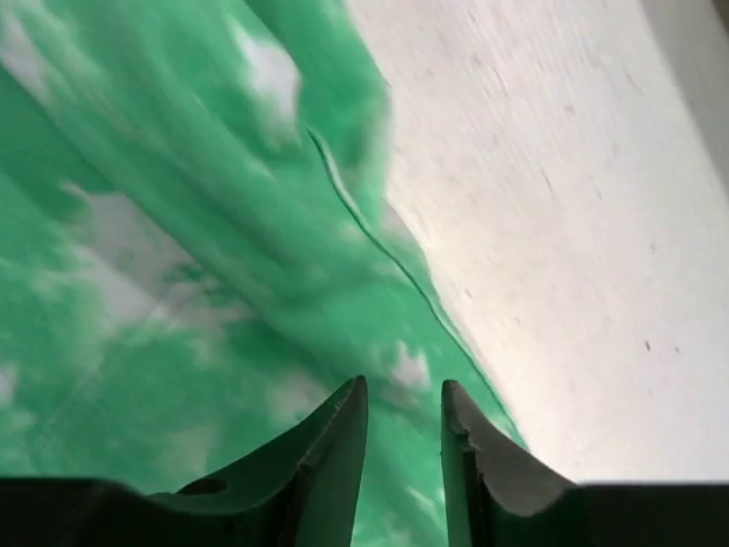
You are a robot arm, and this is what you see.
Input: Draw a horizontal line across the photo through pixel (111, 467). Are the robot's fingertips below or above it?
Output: In the photo, the robot's fingertips are above pixel (111, 467).
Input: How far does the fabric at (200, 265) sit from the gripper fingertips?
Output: That's about 84 mm.
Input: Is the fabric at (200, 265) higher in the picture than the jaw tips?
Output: Yes.
